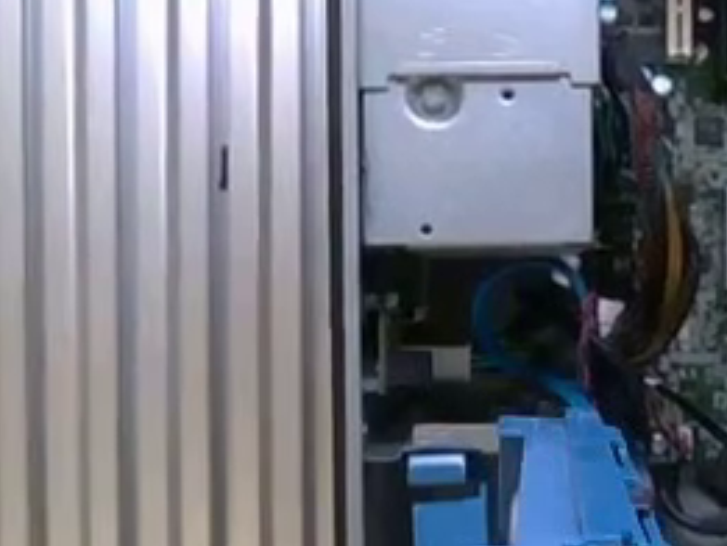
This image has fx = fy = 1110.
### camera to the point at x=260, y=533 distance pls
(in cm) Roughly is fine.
47 centimetres

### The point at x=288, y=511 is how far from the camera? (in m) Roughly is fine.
0.47 metres

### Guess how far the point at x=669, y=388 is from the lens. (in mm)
428 millimetres

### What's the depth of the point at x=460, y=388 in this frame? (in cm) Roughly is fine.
36 centimetres

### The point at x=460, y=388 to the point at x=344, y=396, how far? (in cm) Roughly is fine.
8 centimetres

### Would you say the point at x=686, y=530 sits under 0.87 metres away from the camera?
yes

